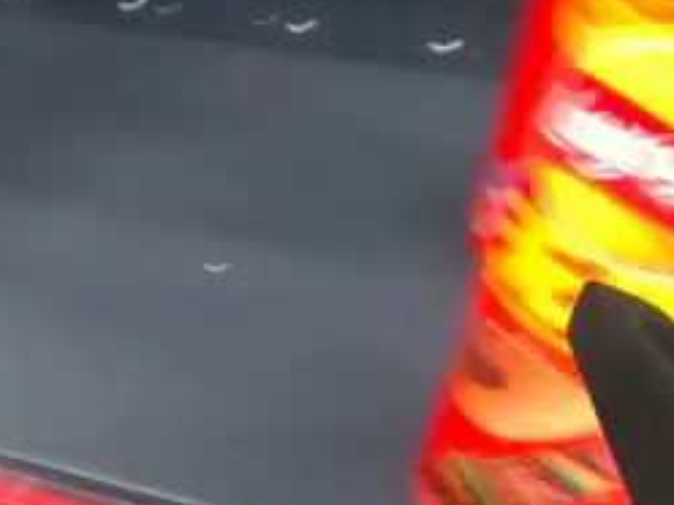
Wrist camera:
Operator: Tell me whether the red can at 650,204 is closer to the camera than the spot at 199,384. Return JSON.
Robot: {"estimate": true}
